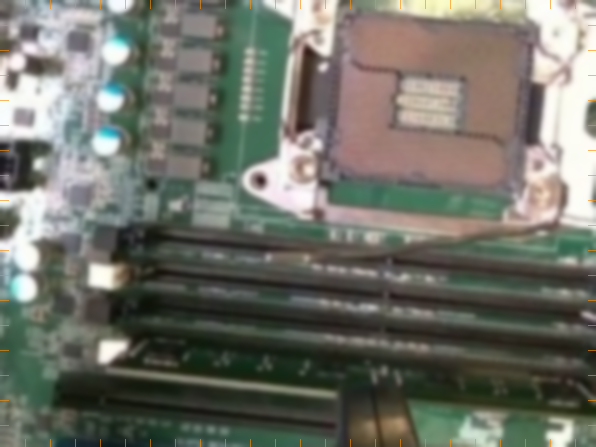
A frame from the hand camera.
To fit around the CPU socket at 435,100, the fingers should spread 2in.
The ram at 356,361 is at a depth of 8in.
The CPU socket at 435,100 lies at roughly 8in from the camera.
